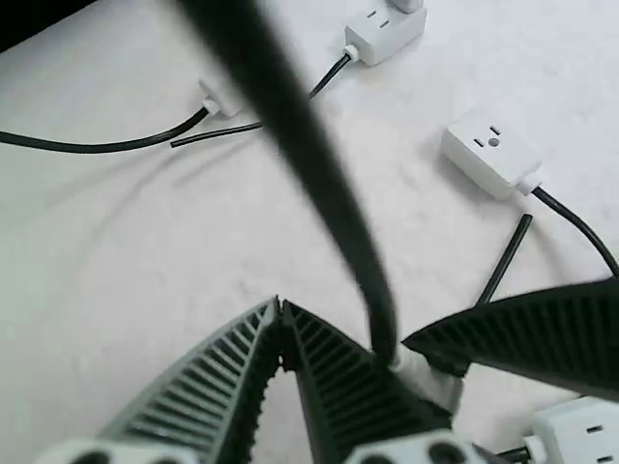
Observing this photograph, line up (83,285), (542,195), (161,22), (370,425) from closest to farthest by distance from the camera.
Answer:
(370,425) < (542,195) < (83,285) < (161,22)

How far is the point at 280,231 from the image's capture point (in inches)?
9.15

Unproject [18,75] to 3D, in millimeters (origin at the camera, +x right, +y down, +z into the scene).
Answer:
(-177, -95, 277)

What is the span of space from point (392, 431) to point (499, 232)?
161 millimetres

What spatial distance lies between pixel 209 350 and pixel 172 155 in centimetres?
16.6

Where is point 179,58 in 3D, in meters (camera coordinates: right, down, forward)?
(-0.073, -0.103, 0.269)

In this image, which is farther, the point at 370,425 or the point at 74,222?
the point at 74,222

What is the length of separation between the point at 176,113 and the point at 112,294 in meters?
0.11

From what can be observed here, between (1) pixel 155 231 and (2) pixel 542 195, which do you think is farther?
(1) pixel 155 231

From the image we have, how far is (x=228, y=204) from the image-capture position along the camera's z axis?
239mm

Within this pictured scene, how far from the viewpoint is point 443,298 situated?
0.21m

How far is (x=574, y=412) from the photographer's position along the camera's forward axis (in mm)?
186

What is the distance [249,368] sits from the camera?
0.329ft

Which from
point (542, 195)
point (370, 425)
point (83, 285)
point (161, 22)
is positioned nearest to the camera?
point (370, 425)

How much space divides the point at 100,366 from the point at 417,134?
205mm

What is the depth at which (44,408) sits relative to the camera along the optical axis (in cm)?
22.7

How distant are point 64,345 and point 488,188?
23.5 centimetres

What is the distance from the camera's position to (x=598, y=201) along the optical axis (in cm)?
21.7

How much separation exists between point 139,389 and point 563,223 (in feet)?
0.74

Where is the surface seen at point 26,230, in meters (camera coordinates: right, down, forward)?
(-0.157, 0.002, 0.254)

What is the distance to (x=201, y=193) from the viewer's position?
0.24m

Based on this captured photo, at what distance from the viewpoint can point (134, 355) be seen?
8.93 inches
